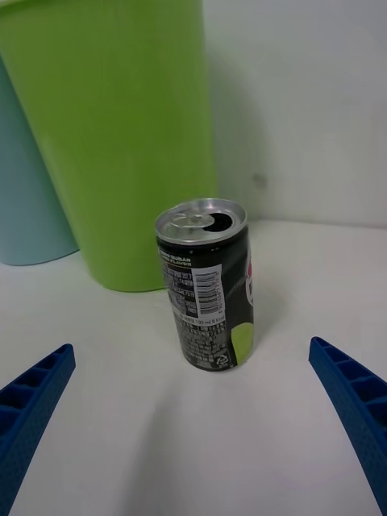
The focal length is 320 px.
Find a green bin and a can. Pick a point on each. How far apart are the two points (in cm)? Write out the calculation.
Green bin: pixel (121, 117), depth: about 21.6 cm
Can: pixel (205, 259), depth: about 16.0 cm
Difference in the image plane: about 11.2 cm
Depth difference = 21.6 - 16.0 = 5.6 cm
Distance = sqrt(difference in the image plane^2 + depth difference^2) = sqrt(11.2^2 + 5.6^2) = 12.5 cm
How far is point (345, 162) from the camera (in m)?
0.315
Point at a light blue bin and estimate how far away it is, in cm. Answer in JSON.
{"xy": [31, 221], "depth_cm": 34.4}
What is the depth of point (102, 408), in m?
0.201
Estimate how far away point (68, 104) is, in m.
0.210
